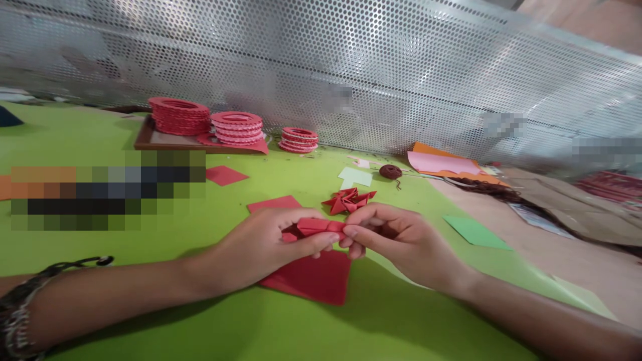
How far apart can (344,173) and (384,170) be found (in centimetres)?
10.4

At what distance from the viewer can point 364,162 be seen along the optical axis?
1.652ft

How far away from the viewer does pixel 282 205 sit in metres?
0.248

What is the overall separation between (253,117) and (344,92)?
3.723 feet

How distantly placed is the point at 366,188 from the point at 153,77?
2075 mm

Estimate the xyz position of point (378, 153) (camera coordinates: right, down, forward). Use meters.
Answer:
(0.260, -0.143, 0.661)

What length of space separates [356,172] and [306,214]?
12.17 inches

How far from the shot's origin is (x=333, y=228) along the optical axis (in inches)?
5.51

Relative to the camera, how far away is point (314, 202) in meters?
0.271

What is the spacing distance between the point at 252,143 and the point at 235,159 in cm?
8.2

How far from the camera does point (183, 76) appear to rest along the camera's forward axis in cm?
127.1

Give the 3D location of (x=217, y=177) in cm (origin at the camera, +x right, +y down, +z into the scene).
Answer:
(-17.9, -0.7, 29.1)

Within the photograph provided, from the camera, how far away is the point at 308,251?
0.123 metres

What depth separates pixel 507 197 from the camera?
1.538 feet

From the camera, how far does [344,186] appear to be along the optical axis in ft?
1.130

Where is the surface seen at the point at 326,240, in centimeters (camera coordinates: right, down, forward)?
(0.9, 6.6, 12.9)

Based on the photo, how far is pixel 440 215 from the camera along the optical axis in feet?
1.006

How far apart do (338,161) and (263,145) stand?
22.5cm
